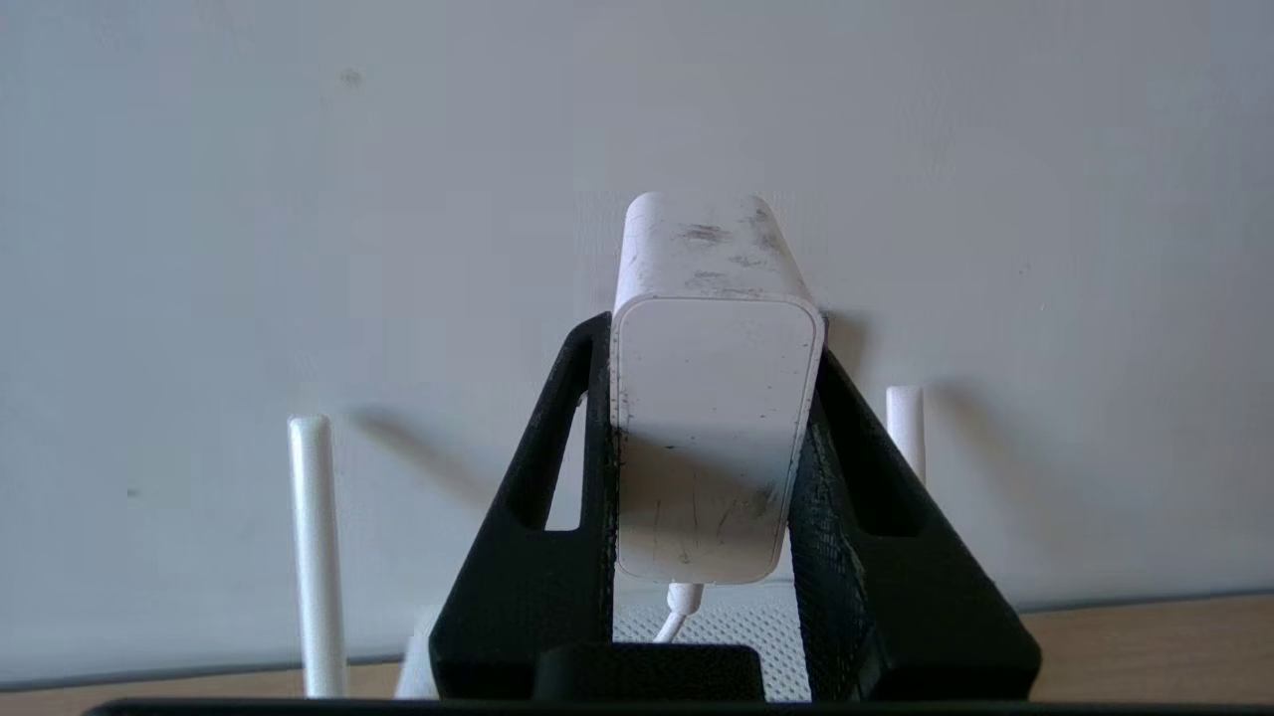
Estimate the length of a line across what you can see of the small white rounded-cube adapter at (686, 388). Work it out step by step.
True span ≈ 3.0 cm
Opposite edges: (611, 387), (813, 392)
Span in the image = √((813 − 611)² + (392 − 387)²) = 202 px
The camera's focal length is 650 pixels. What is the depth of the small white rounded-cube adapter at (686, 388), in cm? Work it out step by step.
Depth = focal length × true span ÷ span in the image = 650 × 3.0 ÷ 202 = 9.7 cm
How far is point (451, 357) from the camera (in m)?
0.266
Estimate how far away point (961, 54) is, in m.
0.239
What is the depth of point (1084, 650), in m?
0.341
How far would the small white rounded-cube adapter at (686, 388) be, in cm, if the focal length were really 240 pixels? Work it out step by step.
Depth = focal length × true span ÷ span in the image = 240 × 3.0 ÷ 202 = 3.6 cm
